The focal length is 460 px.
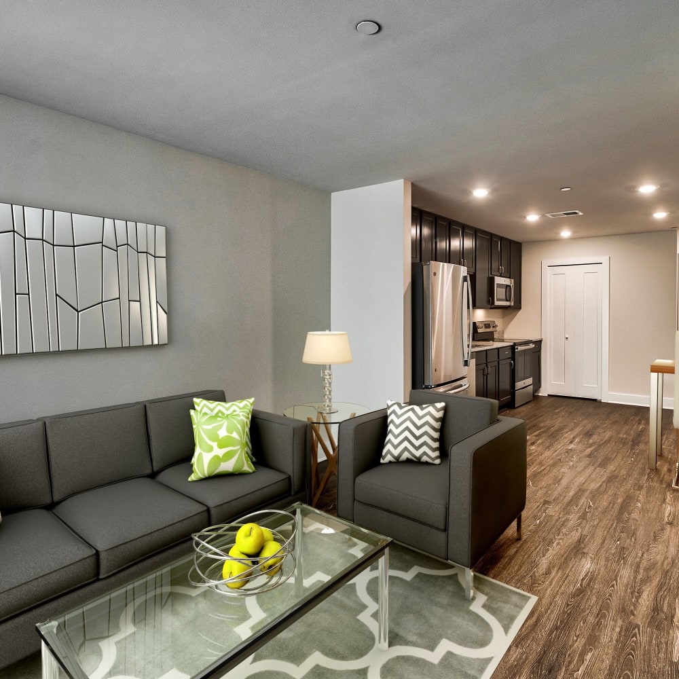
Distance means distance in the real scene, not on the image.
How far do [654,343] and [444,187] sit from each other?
14.3 ft

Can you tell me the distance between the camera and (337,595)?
2.19 metres

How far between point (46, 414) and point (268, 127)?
2.08 meters

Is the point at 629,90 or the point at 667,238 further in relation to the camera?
the point at 667,238

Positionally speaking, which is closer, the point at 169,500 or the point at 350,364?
the point at 169,500

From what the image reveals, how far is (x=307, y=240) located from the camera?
4109 mm

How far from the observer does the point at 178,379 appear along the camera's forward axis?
3188 mm

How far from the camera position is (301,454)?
2748mm

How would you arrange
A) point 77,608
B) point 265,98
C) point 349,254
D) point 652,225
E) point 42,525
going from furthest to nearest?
point 652,225, point 349,254, point 265,98, point 42,525, point 77,608

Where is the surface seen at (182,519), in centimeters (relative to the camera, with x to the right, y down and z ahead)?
(-73, 84, 215)

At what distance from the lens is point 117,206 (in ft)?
9.23

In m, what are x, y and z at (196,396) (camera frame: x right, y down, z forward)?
(-0.94, 0.37, 3.01)

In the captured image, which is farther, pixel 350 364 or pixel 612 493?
pixel 350 364

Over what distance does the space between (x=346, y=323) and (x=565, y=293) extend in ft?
14.6

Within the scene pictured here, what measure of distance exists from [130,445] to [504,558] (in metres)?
2.18

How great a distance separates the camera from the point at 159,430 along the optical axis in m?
2.73

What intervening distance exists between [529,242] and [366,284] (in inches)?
172

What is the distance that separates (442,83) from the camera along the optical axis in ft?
7.29

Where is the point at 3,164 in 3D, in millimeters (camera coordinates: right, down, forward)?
(-1721, -894, 2350)

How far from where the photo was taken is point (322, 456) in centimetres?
421

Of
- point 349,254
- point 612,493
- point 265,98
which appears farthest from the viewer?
point 349,254

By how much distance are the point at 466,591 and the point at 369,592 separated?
1.51ft

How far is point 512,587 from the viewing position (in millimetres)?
2254
